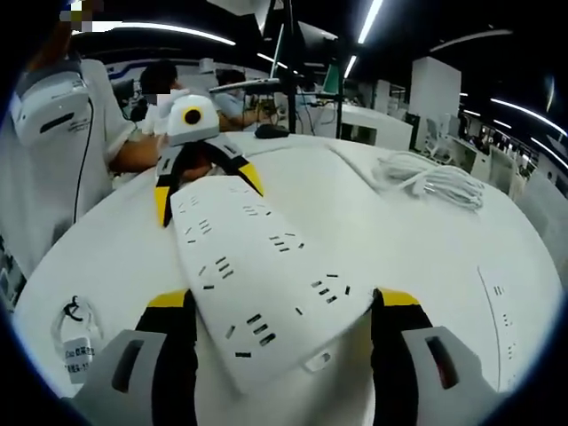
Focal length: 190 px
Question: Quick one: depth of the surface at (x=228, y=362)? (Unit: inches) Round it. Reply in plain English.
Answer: The surface at (x=228, y=362) lies at roughly 3 in from the camera.

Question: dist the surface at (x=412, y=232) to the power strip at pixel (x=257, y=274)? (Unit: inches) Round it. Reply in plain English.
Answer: The estimated distance from the power strip at pixel (x=257, y=274) to the surface at (x=412, y=232) is 7 in.

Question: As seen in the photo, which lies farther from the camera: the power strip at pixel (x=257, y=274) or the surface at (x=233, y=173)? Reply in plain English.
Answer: Comparing the surface at (x=233, y=173) and the power strip at pixel (x=257, y=274), the more distant object is the surface at (x=233, y=173).

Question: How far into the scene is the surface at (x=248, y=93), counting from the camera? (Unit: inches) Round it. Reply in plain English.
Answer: Along the camera's viewing axis, the surface at (x=248, y=93) is 27 in out.

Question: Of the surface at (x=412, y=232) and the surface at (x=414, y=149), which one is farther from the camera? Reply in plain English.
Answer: As for the surface at (x=414, y=149) and the surface at (x=412, y=232), the farther away is the surface at (x=414, y=149).

